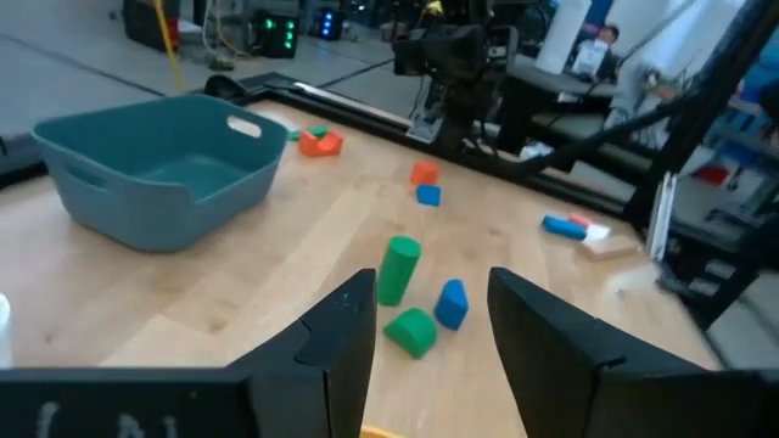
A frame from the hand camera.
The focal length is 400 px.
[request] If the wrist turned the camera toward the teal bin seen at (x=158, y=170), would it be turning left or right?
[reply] left
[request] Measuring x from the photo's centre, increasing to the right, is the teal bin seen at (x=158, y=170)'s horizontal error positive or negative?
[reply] negative
